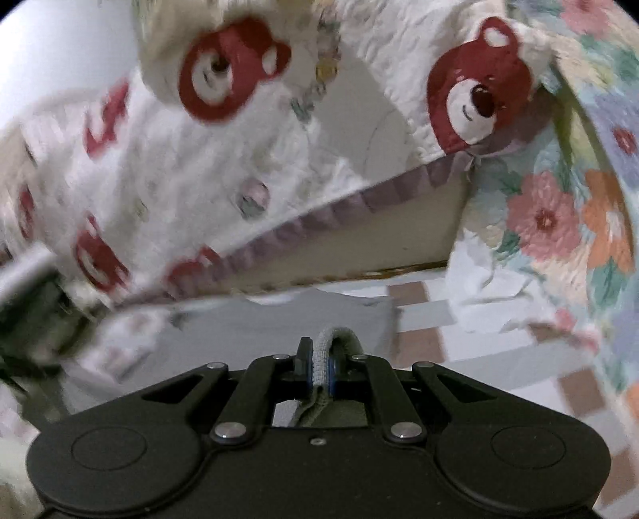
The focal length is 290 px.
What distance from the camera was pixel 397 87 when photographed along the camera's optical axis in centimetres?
39.3

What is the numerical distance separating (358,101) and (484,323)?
1.302 ft

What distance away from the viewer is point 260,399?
70 mm

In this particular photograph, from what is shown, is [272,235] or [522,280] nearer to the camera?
[522,280]

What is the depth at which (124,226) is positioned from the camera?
60.7 centimetres

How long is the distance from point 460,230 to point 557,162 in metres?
0.23

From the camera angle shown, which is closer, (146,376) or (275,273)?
(146,376)

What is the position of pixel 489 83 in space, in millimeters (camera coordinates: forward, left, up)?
(322, -260, 292)

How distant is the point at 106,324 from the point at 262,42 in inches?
30.16

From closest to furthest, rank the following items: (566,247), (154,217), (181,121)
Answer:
(566,247) → (181,121) → (154,217)

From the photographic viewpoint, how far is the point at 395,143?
0.43m

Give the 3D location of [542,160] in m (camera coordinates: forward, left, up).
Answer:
(0.363, -0.377, 0.194)

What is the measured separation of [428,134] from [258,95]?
296mm

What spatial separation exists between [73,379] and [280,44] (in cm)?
79.8

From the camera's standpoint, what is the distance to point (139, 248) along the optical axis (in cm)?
63.3

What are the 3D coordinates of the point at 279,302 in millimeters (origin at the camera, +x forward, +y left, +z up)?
(566, 73, -50)

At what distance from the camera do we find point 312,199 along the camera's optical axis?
51.2 centimetres

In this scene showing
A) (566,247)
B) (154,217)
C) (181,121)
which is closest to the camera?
(566,247)

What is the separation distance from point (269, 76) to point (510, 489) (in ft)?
1.85

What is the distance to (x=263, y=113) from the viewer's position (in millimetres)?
457

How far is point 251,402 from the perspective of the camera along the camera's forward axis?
68 mm

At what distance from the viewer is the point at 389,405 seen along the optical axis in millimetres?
66

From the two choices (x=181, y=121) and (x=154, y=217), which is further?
(x=154, y=217)
